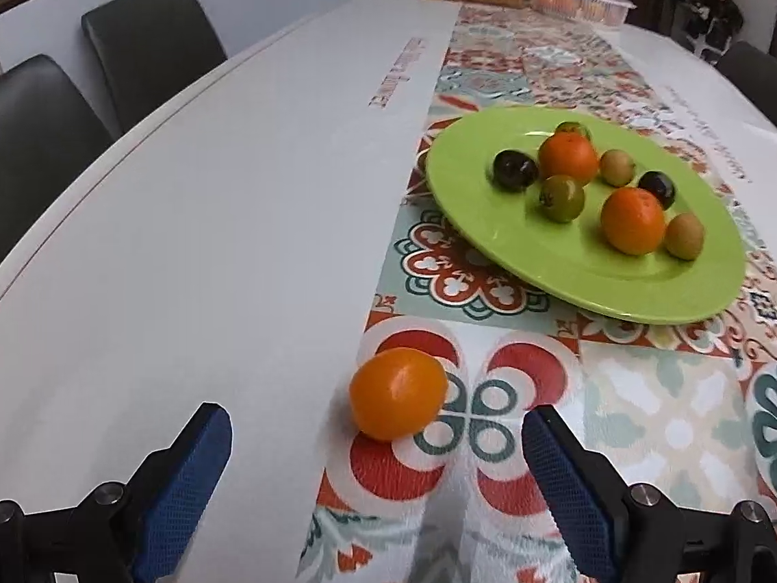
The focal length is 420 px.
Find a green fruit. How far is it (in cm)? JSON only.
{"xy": [561, 193], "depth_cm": 21.3}
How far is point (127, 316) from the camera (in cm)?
19.7
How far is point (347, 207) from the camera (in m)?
0.249
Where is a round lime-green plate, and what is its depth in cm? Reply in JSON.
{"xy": [569, 261], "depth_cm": 20.2}
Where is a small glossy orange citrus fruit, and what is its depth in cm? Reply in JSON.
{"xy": [398, 391], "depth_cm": 13.7}
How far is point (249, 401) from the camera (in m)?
0.165
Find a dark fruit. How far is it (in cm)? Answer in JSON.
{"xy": [512, 168], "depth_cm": 23.4}
